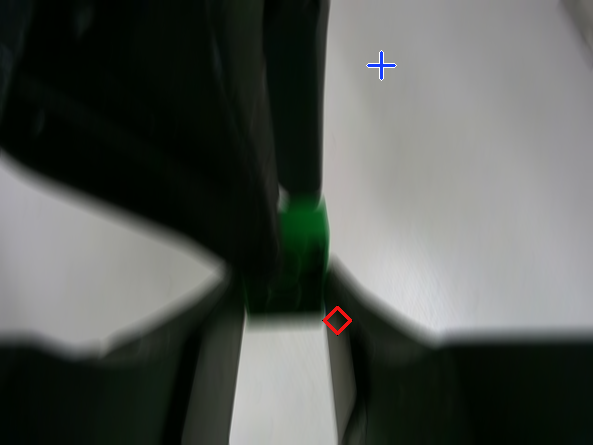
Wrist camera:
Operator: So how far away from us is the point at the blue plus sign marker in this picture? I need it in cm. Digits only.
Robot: 37
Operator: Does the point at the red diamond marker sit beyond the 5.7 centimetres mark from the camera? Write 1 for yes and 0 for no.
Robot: 1
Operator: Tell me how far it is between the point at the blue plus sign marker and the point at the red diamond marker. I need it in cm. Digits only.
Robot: 34
